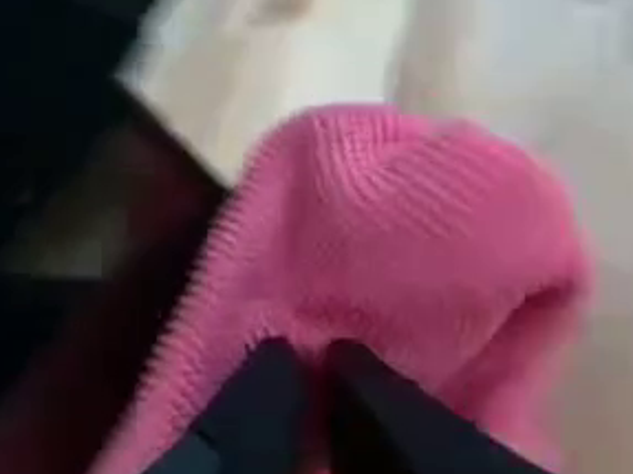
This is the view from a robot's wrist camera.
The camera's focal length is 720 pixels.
### I'm trying to tell which is farther from the camera, pixel (561, 89) or pixel (334, 151).
pixel (561, 89)

### Work out how far pixel (334, 151) is from pixel (215, 459). In cm, please. A rough figure will do. Don't use digits.
five centimetres

### Need depth of pixel (464, 448) from the camera. In cm, please. A rough figure will do. Don't use digits.
seven centimetres

### How distant is pixel (292, 461) from pixel (627, 347), in cm? A rough figure will do. Don't use digits.
eleven centimetres

### Would you say pixel (603, 206) is behind pixel (215, 459), depth-wise, from the camera's view? (Y/N)
Y

### Measure how far pixel (603, 206) and pixel (561, 89) are from each other. In cm, please. A rough figure will do. Don't use digits.
five centimetres

### how much further back is pixel (627, 347) compared to pixel (292, 461)
In cm, please. A rough figure will do. Don't use digits.
nine centimetres

